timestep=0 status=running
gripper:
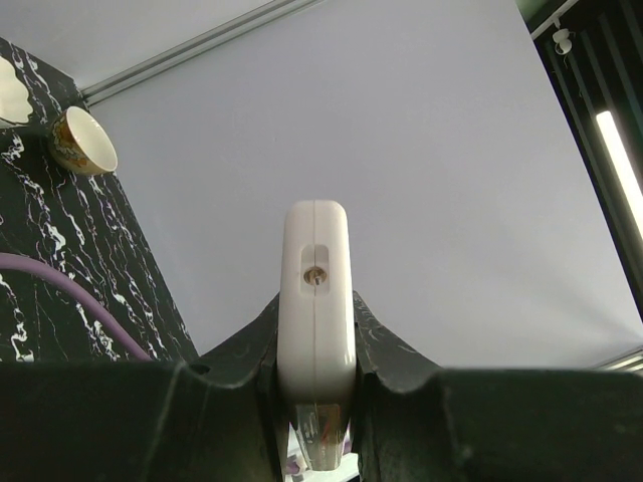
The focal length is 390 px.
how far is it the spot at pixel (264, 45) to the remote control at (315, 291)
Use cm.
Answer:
91.4 centimetres
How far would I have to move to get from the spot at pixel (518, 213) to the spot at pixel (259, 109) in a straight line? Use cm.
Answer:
62.4 centimetres
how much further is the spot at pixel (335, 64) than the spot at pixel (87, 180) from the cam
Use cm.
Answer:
16.3 centimetres
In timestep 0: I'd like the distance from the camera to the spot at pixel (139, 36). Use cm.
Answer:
77.7 centimetres
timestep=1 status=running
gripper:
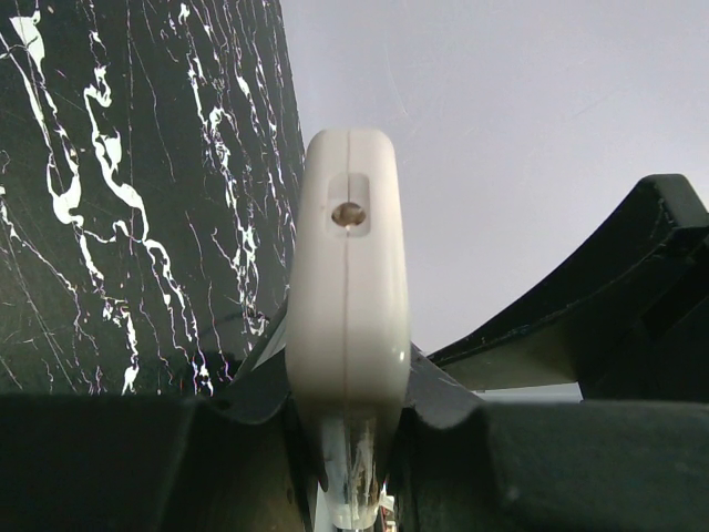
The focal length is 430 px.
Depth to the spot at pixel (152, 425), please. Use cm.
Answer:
3.3 centimetres
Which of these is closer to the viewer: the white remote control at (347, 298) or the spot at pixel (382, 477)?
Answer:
the white remote control at (347, 298)
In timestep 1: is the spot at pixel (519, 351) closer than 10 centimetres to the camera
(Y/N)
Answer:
N
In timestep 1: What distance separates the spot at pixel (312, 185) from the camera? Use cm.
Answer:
7.5 centimetres
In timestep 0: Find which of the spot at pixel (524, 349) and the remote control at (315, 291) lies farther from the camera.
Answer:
the spot at pixel (524, 349)
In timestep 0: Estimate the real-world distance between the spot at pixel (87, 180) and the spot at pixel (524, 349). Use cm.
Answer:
97.2 centimetres
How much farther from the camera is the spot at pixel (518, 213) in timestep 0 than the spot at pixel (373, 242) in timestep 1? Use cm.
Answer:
80.3 centimetres
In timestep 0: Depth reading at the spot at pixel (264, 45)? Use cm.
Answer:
86.9 centimetres
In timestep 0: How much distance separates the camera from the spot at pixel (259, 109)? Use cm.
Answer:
87.5 centimetres
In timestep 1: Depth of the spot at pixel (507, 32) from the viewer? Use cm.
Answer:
58.5 centimetres
